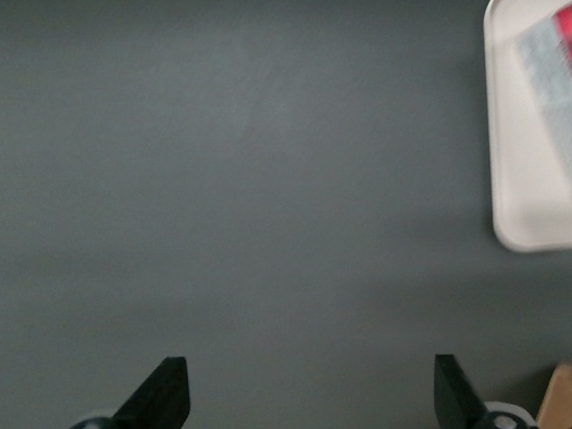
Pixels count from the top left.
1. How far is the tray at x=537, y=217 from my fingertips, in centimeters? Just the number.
36.5
